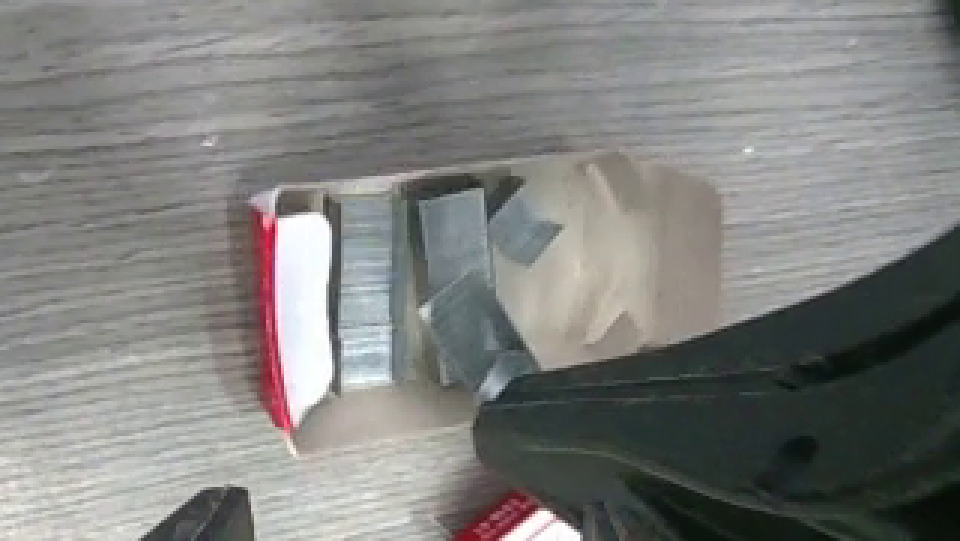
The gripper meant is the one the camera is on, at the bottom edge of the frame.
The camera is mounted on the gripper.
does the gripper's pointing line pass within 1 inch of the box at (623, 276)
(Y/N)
N.
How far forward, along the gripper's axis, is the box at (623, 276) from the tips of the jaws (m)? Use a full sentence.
The box at (623, 276) lies ahead of the gripper tips, along the gripper axis, by 0.080 meters.
